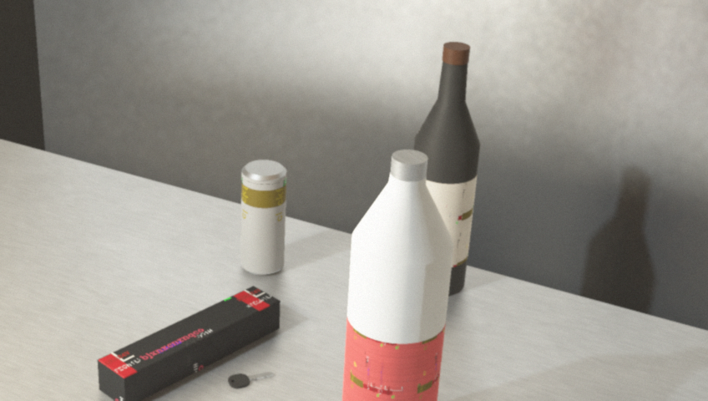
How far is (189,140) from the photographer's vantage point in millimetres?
1840

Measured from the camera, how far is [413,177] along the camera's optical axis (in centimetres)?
91.2

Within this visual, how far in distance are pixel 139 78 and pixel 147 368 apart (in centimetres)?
83.6

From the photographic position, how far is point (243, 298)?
1223 millimetres

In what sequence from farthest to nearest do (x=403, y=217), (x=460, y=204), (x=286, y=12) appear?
(x=286, y=12), (x=460, y=204), (x=403, y=217)

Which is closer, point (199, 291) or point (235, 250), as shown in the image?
point (199, 291)

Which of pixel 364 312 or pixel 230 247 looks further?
pixel 230 247

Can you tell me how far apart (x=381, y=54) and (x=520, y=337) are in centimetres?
54.2

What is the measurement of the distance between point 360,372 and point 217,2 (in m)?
0.892

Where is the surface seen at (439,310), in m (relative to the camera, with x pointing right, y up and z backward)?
(0.074, -0.095, -0.954)

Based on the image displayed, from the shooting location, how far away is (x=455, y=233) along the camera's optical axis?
1.287m

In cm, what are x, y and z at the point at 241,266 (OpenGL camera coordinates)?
(-13.8, -8.0, -135.4)

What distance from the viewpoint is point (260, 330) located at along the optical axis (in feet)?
3.991

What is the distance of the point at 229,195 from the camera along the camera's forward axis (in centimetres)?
184.8

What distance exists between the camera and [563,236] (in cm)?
160.9

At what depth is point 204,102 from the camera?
179.6cm

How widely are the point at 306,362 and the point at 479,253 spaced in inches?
21.98
